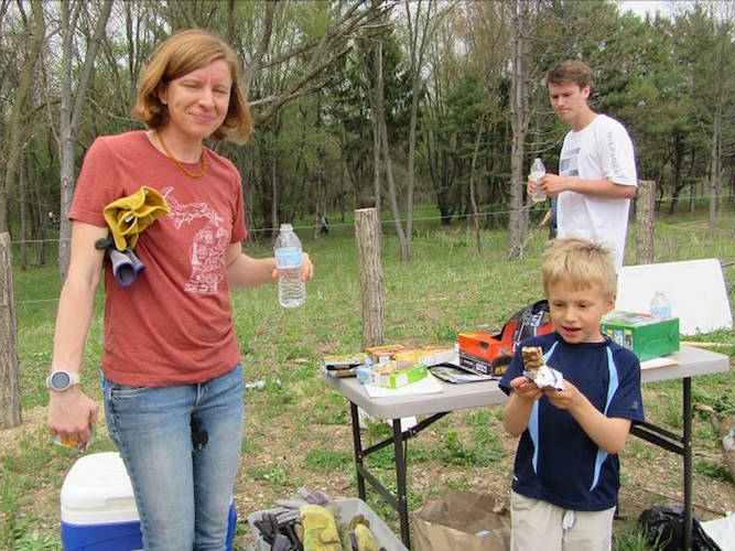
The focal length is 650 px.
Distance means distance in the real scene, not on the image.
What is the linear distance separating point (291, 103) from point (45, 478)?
29605 mm

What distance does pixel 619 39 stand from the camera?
90.8 feet

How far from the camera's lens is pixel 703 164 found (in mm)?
37421

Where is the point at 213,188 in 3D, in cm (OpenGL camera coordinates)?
(-47, 26, -196)

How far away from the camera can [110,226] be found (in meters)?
1.67

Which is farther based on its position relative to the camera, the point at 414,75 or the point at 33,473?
the point at 414,75

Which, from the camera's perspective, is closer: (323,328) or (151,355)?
(151,355)

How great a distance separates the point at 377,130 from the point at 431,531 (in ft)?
79.9

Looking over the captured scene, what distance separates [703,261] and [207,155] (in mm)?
5542

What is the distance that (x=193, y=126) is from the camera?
72.3 inches

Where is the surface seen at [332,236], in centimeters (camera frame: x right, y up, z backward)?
(-181, 200, -3322)

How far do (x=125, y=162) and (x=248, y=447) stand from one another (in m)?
2.89

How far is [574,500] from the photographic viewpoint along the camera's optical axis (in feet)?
7.02

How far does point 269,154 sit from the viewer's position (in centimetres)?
3263

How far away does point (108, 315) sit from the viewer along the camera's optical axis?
5.94 ft

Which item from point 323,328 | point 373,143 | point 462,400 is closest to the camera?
point 462,400

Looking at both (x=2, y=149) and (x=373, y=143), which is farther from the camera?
(x=373, y=143)

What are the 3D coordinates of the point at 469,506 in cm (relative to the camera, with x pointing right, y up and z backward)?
(45, -101, -284)

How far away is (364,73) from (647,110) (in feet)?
43.4

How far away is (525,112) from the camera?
1681 centimetres

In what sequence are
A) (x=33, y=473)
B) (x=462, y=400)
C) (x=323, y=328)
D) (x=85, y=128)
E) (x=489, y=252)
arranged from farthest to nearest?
(x=85, y=128) → (x=489, y=252) → (x=323, y=328) → (x=33, y=473) → (x=462, y=400)

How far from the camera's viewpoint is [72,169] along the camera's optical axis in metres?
11.7

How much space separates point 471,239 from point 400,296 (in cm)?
1469
